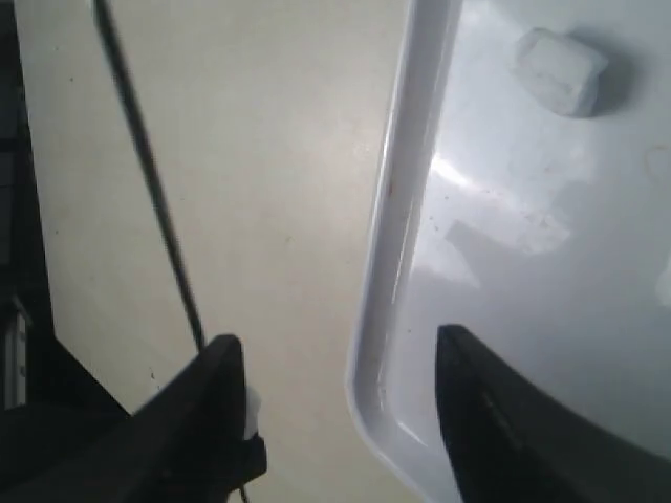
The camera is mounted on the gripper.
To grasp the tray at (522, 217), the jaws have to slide right.
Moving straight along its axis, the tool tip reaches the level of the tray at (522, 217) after 6.9 cm.
